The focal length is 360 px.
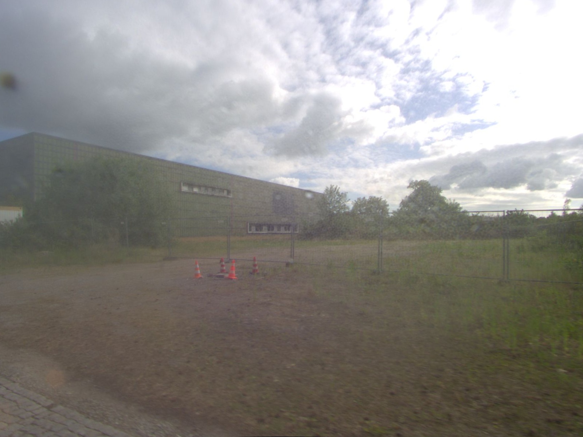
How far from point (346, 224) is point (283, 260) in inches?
1452

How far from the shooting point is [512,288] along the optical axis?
8.37 metres

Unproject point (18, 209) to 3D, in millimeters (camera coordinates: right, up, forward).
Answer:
(-15336, 473, 19642)

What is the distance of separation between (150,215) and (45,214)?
6.17 metres

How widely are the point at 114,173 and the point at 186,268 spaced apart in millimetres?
14332

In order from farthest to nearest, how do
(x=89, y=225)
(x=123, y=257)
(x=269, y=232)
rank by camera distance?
1. (x=269, y=232)
2. (x=89, y=225)
3. (x=123, y=257)

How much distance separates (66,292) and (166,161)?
40.6 m

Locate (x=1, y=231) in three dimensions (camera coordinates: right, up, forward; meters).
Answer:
(-15.56, -0.64, 18.69)

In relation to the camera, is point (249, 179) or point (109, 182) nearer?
point (109, 182)

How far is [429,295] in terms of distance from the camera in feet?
27.4

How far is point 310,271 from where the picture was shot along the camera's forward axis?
11.8m

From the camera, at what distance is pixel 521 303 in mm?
7293

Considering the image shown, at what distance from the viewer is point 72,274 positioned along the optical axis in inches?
470

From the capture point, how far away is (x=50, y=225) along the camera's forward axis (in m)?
20.4

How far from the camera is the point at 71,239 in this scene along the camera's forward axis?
67.3 feet

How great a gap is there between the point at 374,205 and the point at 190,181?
42.8m

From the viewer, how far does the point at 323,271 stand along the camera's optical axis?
11597 mm

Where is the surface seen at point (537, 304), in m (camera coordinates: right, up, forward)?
(4.75, -1.61, 7.05)

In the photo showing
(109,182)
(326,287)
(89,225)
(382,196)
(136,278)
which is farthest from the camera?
(382,196)

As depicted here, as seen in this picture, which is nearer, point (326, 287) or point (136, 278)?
point (326, 287)

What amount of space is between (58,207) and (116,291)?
20498 millimetres

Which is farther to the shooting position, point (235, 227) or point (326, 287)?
point (235, 227)

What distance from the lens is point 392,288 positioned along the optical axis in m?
9.21
